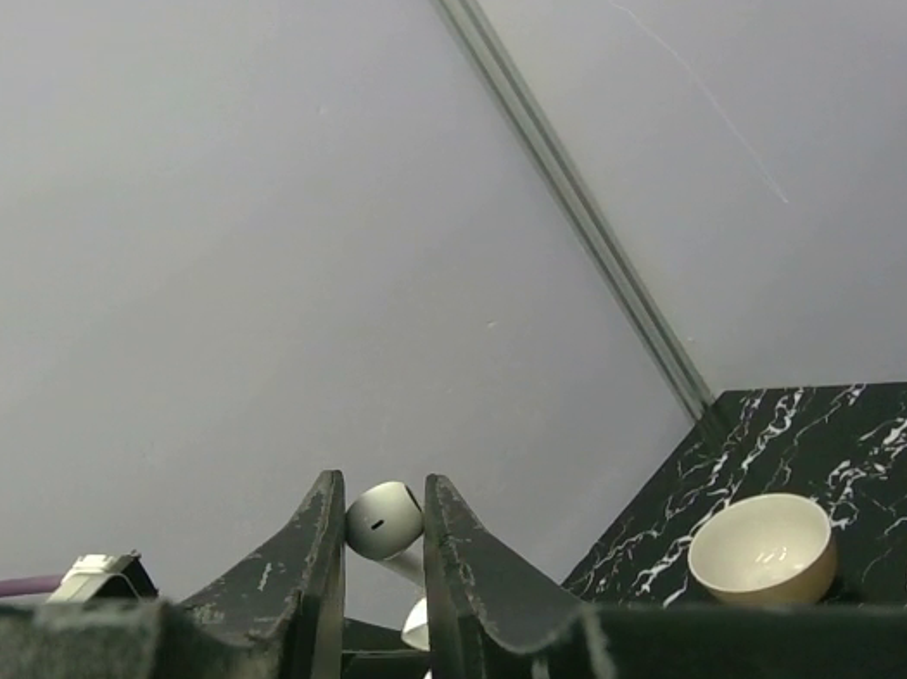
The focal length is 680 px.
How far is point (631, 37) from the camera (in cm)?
67.1
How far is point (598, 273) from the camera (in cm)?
87.1
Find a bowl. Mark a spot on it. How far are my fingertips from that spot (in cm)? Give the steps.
Where the fingertips would meet: pixel (385, 491), depth: about 14.9 cm
Bowl: pixel (764, 552), depth: about 59.0 cm
Forward = object depth - fingertip depth = 59.0 - 14.9 = 44.1 cm
Right of the fingertips: about 32.7 cm
Down from the fingertips: about 11.2 cm
Straight-line distance = sqrt(forward^2 + right^2 + down^2) = sqrt(44.1^2 + 32.7^2 + 11.2^2) = 56.0 cm
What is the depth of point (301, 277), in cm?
71.1
